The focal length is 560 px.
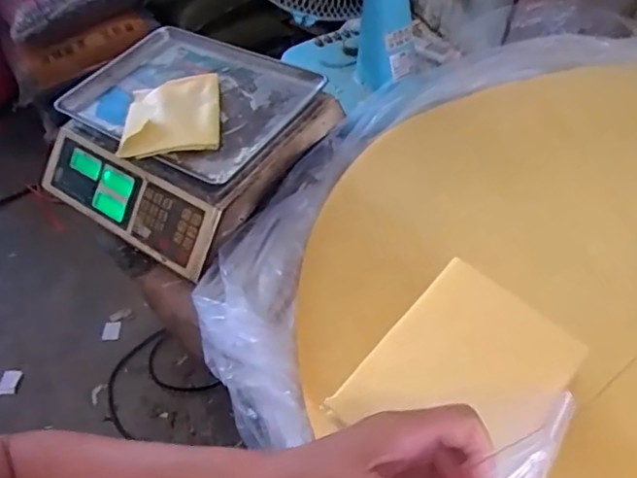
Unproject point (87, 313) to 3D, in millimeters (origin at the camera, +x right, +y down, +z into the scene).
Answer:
(-529, 170, 1281)

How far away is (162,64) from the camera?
865 millimetres

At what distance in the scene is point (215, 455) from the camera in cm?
30.7

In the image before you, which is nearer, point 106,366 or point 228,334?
point 228,334

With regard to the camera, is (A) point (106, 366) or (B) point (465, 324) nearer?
(B) point (465, 324)

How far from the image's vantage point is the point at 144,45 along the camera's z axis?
0.873 m

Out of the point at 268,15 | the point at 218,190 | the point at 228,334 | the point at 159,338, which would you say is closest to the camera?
the point at 228,334

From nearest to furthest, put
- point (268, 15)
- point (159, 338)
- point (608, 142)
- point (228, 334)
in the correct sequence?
point (228, 334)
point (608, 142)
point (159, 338)
point (268, 15)

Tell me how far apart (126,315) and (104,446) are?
37.69 inches

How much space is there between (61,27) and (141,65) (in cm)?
90.1

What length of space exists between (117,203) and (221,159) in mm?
174

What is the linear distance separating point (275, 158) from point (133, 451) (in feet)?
1.510

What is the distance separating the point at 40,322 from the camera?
4.153 ft

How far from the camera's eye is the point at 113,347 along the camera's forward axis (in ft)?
4.024

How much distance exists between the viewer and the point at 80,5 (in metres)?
1.554

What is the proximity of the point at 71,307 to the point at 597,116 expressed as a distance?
1173 millimetres

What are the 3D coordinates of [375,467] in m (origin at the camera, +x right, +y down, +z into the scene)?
(0.026, 0.106, 0.259)

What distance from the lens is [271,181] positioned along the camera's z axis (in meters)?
0.722

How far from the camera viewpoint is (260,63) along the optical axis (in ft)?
2.691

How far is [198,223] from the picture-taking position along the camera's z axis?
0.691 metres

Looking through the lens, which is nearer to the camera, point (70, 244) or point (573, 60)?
point (573, 60)

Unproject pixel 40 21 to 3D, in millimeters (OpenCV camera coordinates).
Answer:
(-774, -604, 1553)

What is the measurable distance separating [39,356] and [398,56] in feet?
3.248
